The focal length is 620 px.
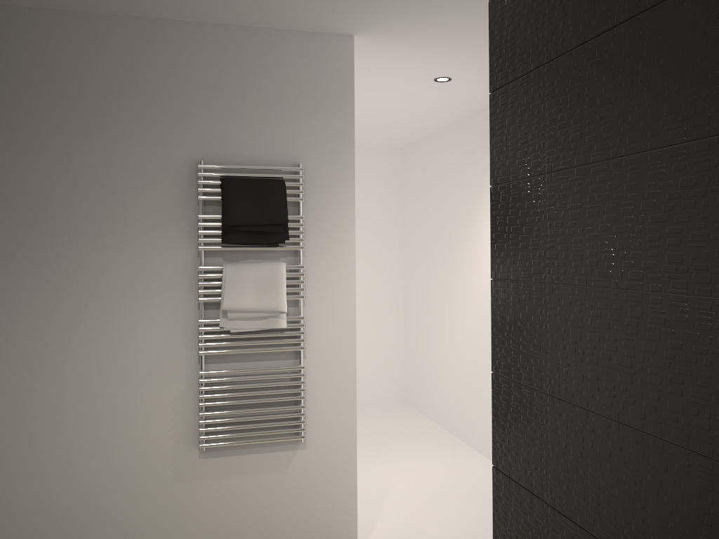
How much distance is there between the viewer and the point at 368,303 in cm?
611

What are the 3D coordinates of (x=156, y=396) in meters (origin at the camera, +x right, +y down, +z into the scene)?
(-0.89, 0.65, 2.73)

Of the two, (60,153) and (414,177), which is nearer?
(60,153)

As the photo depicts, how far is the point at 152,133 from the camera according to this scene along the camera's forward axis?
2734mm

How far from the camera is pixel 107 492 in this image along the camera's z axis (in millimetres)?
2675

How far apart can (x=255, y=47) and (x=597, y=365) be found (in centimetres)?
214

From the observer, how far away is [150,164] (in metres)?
2.73

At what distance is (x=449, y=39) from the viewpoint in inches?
120

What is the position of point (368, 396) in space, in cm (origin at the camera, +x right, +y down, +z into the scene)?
(9, 145, 610)

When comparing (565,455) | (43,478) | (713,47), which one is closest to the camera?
(713,47)

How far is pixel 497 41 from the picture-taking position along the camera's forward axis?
1.83 metres

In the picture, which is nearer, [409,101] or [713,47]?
[713,47]

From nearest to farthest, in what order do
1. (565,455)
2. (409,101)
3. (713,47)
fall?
(713,47) < (565,455) < (409,101)

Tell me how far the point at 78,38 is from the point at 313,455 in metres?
2.12

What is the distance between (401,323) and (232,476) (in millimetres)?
3540

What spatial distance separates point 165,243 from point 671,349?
7.04ft

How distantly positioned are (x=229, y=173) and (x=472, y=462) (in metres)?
2.82

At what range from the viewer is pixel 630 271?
1.28 meters

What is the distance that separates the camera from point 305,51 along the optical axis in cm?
292

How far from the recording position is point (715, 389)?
1.08 meters

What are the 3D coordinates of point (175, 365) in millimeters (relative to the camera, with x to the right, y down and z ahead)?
(-815, 514, 2752)

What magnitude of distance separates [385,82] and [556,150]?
2.43m
